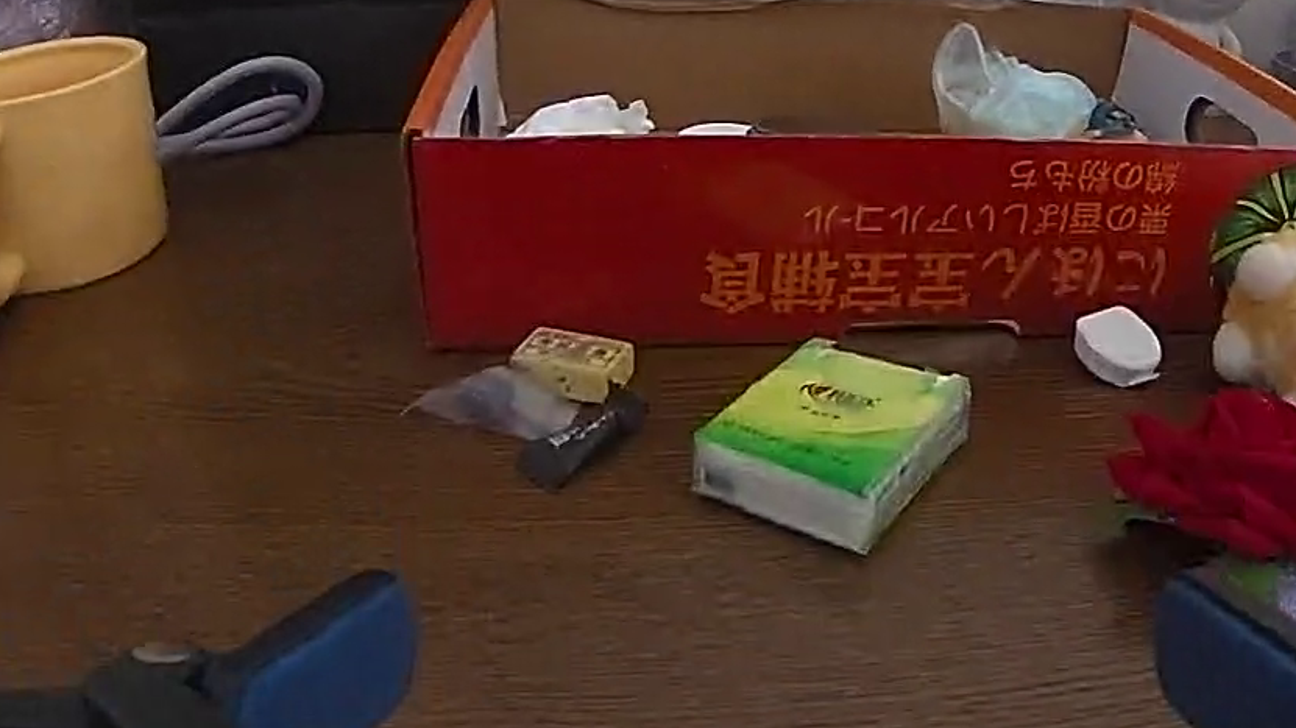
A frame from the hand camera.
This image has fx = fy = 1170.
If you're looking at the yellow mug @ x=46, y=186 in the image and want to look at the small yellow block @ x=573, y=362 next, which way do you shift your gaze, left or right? right
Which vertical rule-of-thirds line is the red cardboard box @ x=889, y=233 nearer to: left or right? right
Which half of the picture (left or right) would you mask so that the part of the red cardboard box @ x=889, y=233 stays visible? left
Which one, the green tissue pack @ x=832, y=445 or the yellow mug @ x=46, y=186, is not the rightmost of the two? the yellow mug
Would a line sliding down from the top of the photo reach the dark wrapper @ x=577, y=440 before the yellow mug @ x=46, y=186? no
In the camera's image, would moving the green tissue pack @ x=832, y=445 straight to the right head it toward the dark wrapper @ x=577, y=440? no
